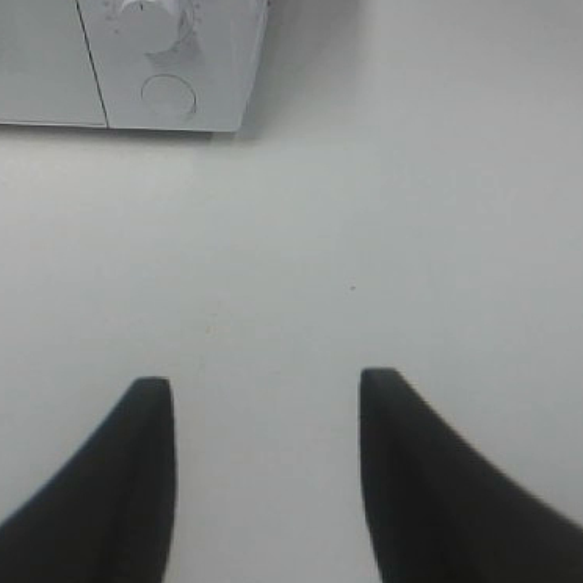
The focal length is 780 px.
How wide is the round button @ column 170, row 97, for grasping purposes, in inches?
1.4 in.
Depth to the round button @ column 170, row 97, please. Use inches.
20.1 in.
